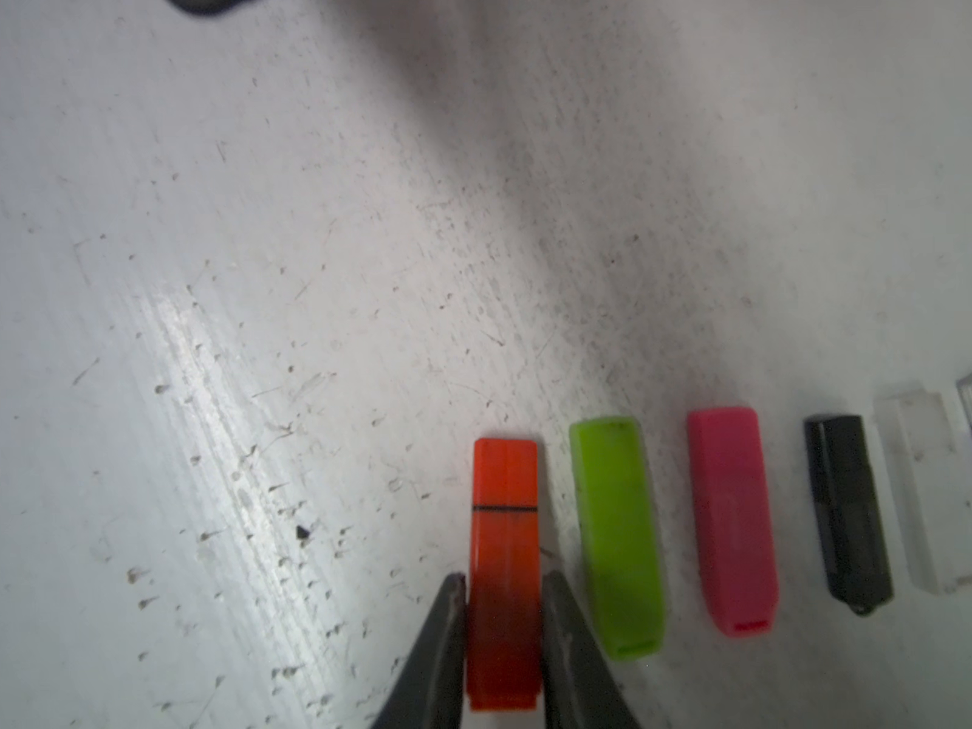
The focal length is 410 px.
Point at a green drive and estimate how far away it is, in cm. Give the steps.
Location: (618, 535)
Endpoints: (582, 543), (656, 534)
Apparent size = √((656 - 582)² + (543 - 534)²) = 75 px
Real size ≈ 2.0 cm
Depth = focal length × real size / apparent size = 410 × 2.0 / 75 = 10.9 cm
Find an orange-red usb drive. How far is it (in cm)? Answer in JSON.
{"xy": [505, 480], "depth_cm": 10.4}
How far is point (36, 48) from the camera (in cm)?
11.1
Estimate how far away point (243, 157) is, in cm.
11.5
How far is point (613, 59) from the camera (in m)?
0.135
